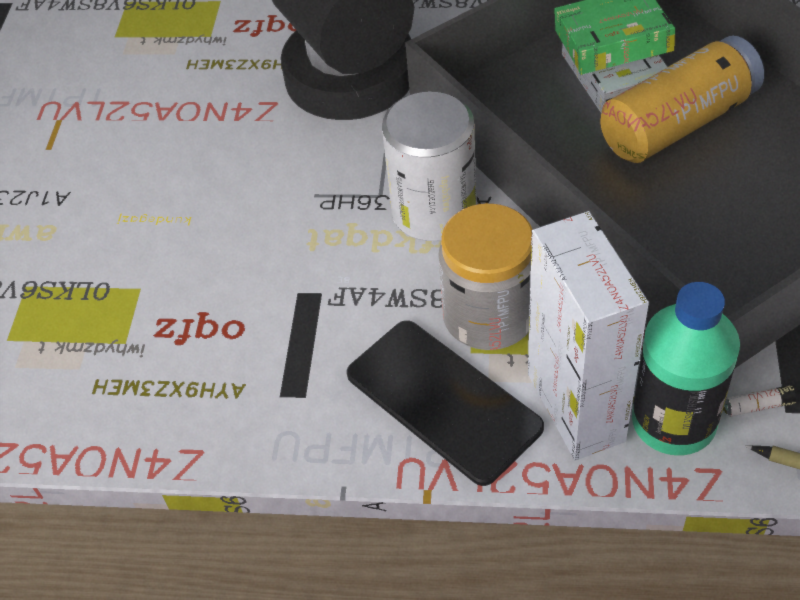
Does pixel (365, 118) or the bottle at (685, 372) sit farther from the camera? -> pixel (365, 118)
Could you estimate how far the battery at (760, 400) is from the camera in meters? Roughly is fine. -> 0.85
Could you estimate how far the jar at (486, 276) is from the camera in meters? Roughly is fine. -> 0.83
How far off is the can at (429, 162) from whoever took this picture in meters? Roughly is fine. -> 0.90
